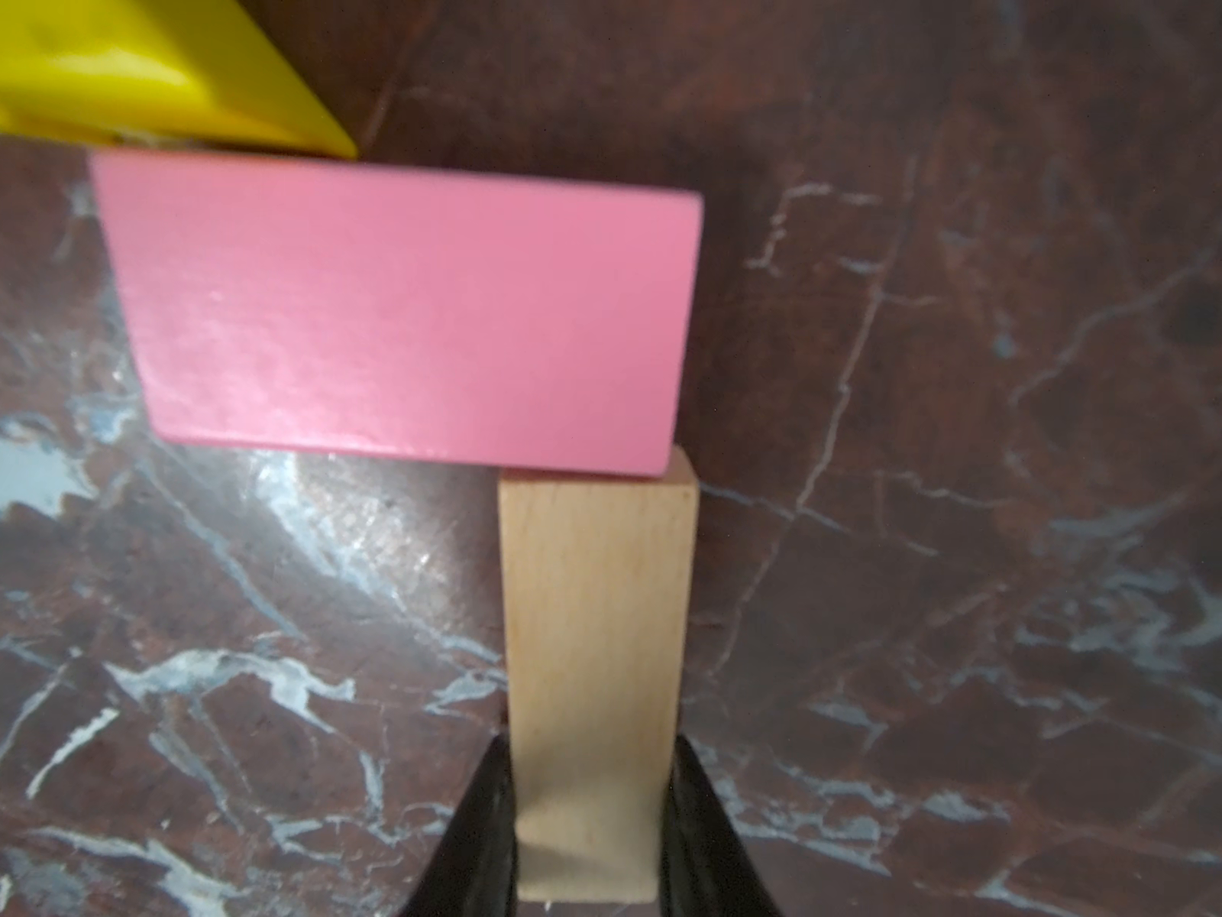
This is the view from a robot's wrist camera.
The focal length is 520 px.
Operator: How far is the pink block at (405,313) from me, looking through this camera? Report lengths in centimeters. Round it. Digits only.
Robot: 5
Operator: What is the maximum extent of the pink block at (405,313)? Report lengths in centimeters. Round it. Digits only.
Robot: 6
